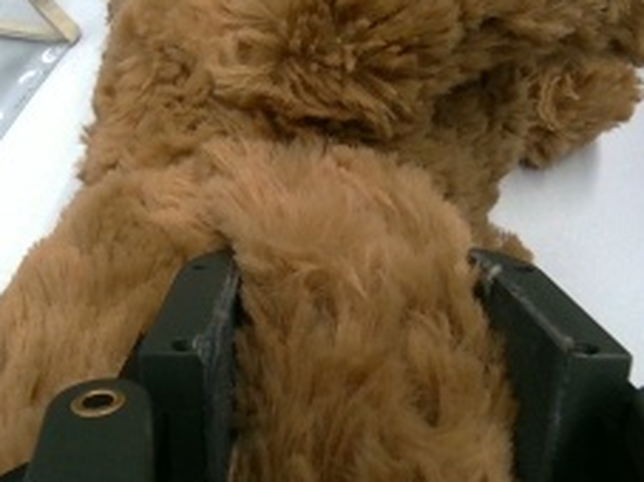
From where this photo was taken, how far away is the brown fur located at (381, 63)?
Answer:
14.5 cm
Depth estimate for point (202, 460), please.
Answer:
7.3 cm
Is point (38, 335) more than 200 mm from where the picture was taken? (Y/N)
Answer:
N
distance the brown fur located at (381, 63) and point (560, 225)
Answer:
12.8 cm
